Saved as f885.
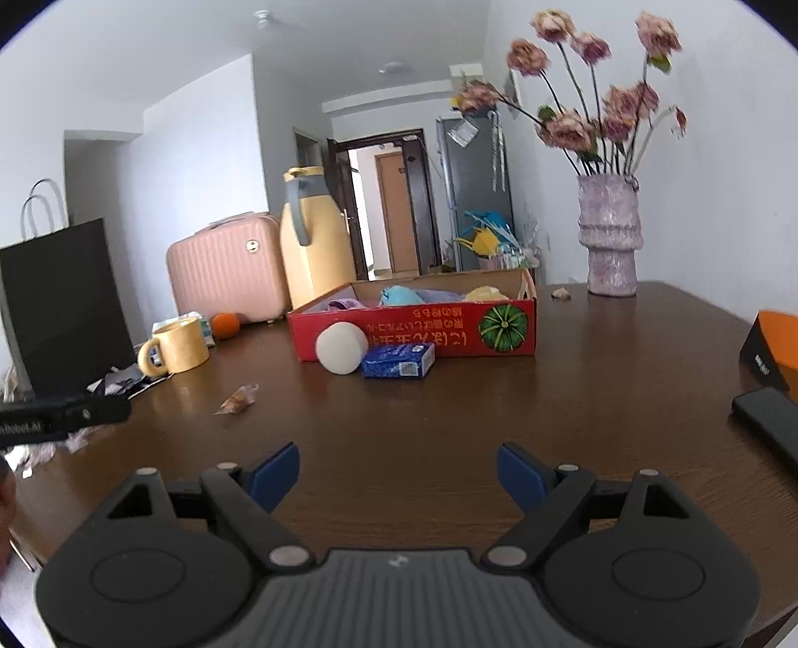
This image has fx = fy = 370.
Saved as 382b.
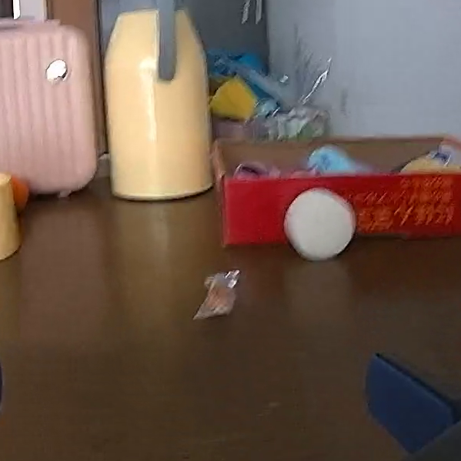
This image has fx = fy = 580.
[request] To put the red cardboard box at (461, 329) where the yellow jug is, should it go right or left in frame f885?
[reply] Left
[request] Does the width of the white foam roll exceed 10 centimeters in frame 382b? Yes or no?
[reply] No
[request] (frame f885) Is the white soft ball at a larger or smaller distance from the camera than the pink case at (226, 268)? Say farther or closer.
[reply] Closer
